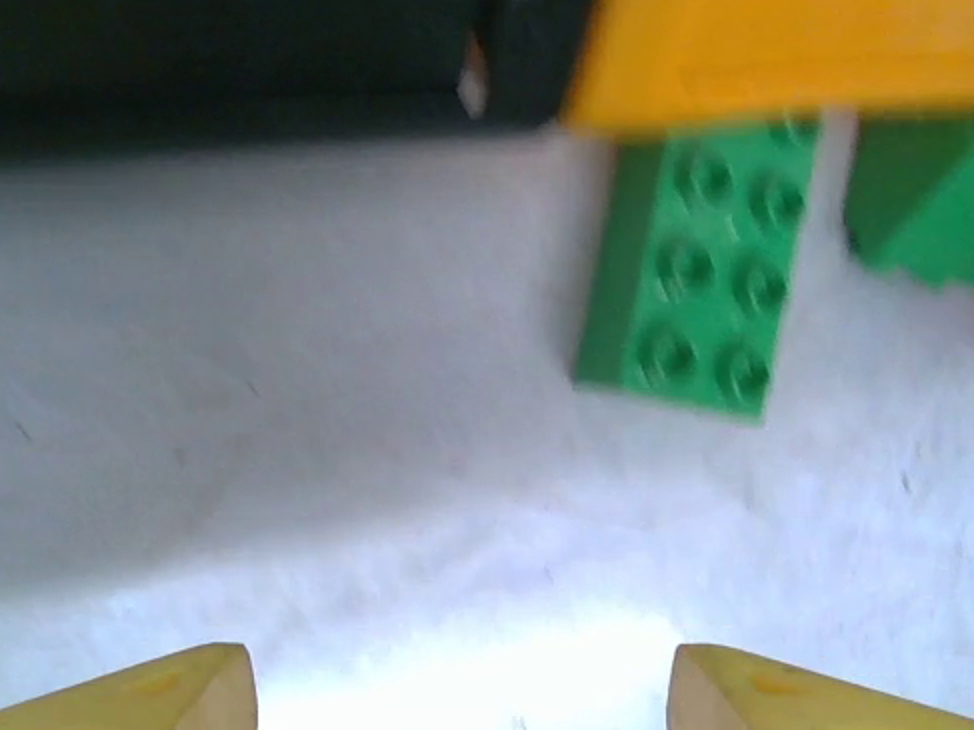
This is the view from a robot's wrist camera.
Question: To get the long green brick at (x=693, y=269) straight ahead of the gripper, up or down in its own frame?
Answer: up

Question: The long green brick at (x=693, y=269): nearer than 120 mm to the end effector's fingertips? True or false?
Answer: true

